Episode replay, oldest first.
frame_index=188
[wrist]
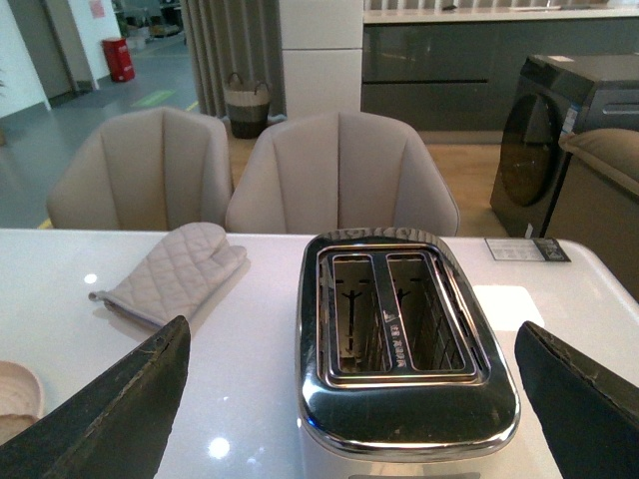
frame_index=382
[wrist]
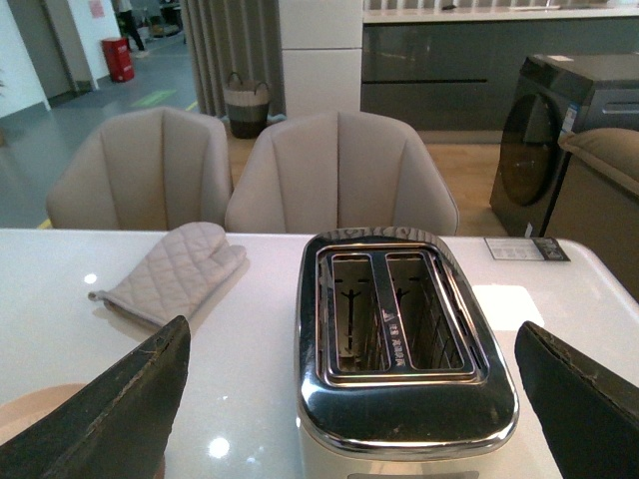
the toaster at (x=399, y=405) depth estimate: 26 centimeters
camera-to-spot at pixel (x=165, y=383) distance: 8 centimeters
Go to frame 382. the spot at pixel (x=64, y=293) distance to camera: 65 centimeters
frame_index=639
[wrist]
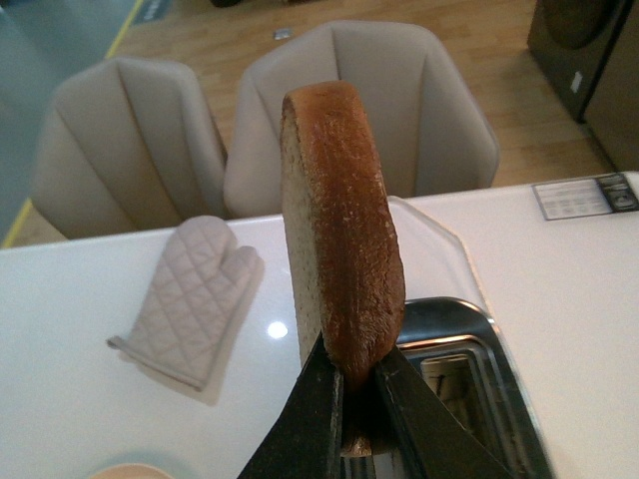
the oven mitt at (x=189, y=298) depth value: 59 centimeters
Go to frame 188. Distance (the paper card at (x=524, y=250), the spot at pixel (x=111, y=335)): 71 centimeters
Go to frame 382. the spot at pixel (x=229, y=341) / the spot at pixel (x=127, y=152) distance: 66 centimeters
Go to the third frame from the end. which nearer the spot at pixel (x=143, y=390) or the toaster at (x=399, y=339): the spot at pixel (x=143, y=390)
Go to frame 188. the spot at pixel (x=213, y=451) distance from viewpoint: 43 centimeters
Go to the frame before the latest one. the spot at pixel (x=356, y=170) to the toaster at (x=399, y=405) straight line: 71 centimeters
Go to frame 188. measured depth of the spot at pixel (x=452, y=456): 24 centimeters
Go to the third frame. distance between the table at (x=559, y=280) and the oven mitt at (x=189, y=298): 52 centimeters
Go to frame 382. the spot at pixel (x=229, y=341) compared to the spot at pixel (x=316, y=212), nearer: the spot at pixel (x=229, y=341)
